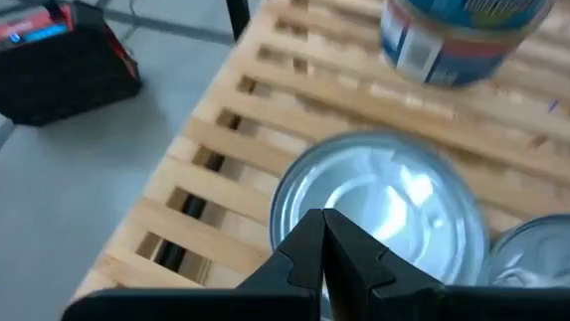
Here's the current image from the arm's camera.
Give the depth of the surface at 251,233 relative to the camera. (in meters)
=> Around 0.167 m.
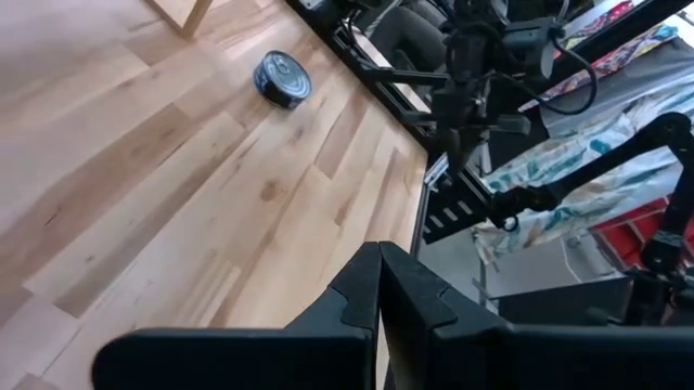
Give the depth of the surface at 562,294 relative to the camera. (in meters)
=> Around 2.176 m.
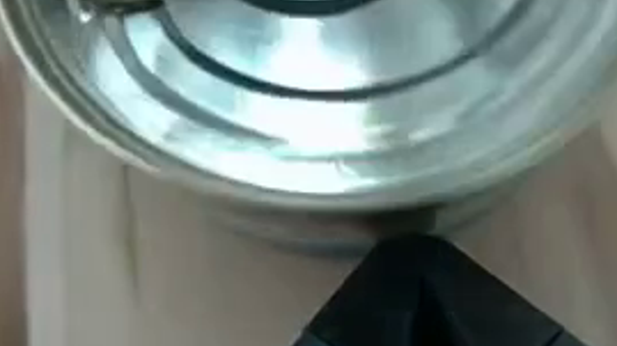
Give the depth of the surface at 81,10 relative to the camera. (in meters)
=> Around 0.110 m.
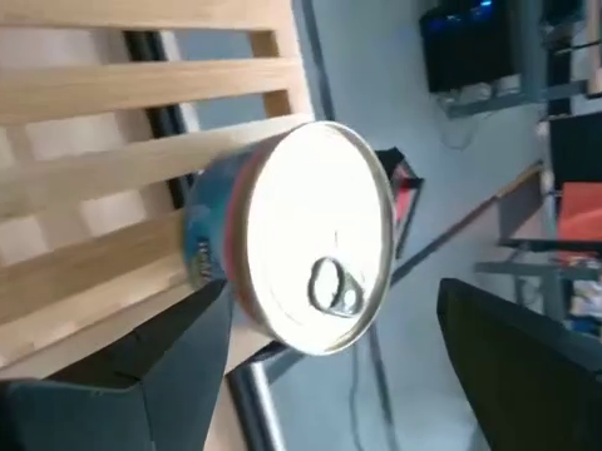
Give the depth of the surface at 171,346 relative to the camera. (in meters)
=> Around 0.067 m.
